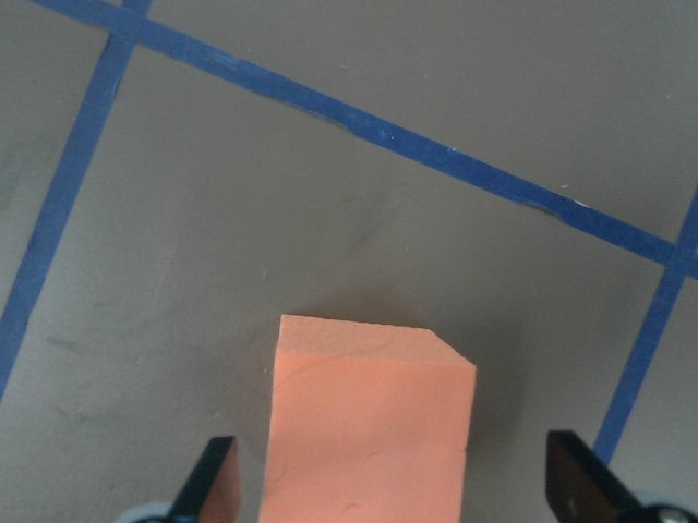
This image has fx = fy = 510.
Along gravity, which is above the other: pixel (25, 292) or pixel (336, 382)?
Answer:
The one that's higher is pixel (336, 382).
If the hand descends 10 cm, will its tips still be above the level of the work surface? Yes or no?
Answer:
no
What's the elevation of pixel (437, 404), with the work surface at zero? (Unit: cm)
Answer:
Measured up from the work surface, pixel (437, 404) is at 5.8 cm.
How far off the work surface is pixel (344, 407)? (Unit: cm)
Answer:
Pixel (344, 407) is 5.8 cm above the work surface.
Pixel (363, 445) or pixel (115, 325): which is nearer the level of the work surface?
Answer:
The one that's lower is pixel (115, 325).
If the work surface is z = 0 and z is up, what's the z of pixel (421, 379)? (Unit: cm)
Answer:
Pixel (421, 379) is 5.8 cm above the work surface.
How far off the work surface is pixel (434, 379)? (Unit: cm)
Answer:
Measured up from the work surface, pixel (434, 379) is at 5.8 cm.
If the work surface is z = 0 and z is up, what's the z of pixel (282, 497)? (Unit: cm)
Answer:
Measured up from the work surface, pixel (282, 497) is at 5.9 cm.
